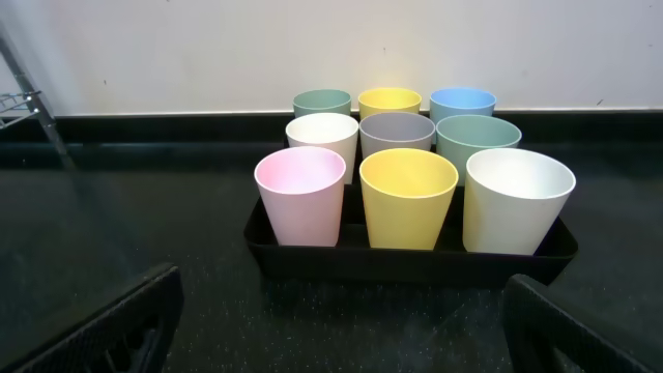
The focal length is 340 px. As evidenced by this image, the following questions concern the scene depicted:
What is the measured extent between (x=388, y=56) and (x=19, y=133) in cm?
62.7

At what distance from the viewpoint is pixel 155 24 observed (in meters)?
0.459

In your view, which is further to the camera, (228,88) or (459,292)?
(228,88)

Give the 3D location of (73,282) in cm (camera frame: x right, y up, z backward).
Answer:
(-23.1, -8.7, -30.6)

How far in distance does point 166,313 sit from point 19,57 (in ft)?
1.989

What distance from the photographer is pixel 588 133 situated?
1.436 ft

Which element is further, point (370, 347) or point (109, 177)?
point (109, 177)

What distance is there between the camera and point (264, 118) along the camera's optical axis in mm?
502

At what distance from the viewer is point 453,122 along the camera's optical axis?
13.23 inches

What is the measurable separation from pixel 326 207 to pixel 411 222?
66 millimetres

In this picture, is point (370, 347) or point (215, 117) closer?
point (370, 347)

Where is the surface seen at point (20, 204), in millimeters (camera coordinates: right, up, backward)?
(-388, -22, -425)

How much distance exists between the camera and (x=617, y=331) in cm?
6.5

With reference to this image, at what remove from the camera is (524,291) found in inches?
3.38

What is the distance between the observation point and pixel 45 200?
43.1 centimetres

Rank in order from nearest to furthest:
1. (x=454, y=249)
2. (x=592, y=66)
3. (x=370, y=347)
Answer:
(x=370, y=347) < (x=454, y=249) < (x=592, y=66)

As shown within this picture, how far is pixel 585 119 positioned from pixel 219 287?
482mm

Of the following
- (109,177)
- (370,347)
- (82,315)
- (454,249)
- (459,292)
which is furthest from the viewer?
(109,177)

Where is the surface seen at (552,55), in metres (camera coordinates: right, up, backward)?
(0.280, 0.161, -0.407)

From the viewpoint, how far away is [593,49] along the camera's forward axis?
15.73 inches

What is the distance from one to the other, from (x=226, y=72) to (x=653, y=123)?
0.568 m

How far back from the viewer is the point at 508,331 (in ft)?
0.309

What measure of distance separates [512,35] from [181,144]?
492mm
